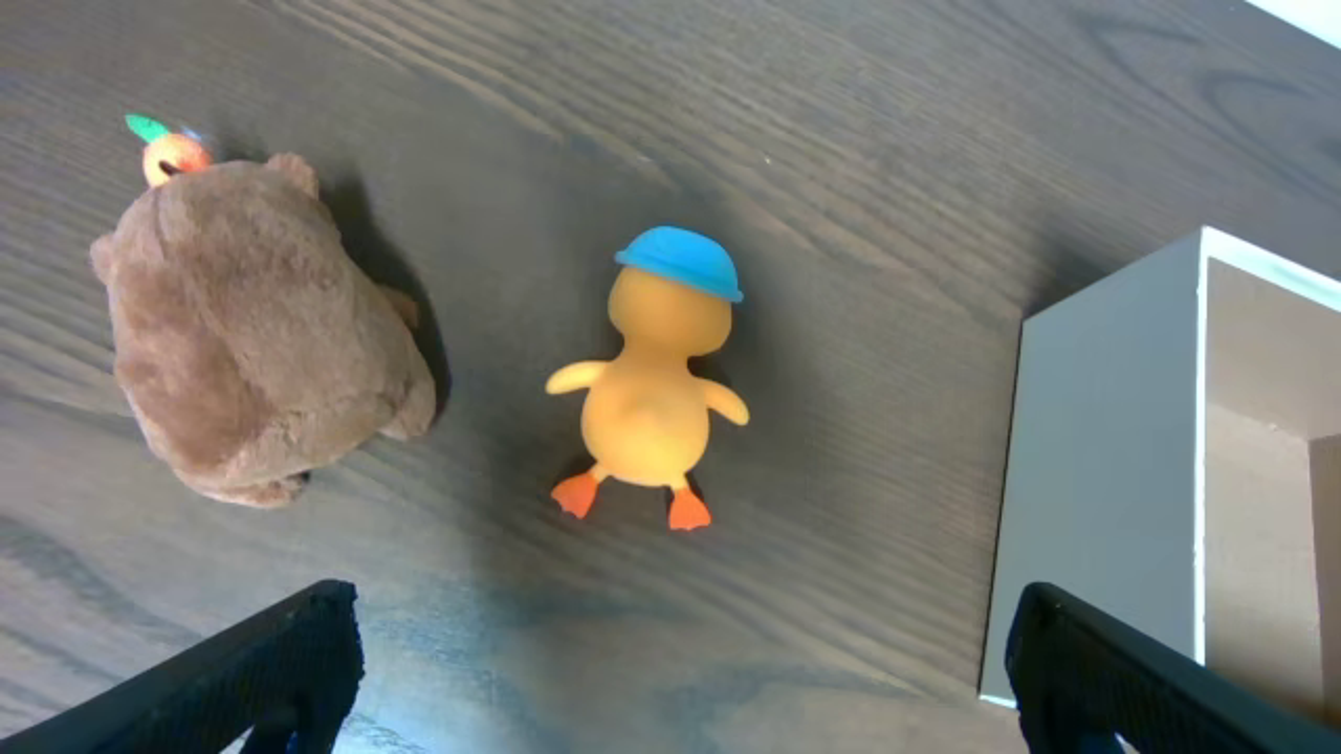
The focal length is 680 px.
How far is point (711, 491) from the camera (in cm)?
28.9
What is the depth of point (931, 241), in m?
0.355
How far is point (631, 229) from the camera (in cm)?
31.7
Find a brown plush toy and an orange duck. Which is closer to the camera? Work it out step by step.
Brown plush toy: at (250, 334), depth ≈ 19.1 cm
Orange duck: at (658, 378), depth ≈ 25.7 cm
Depths: 19.1 < 25.7
Closer: brown plush toy
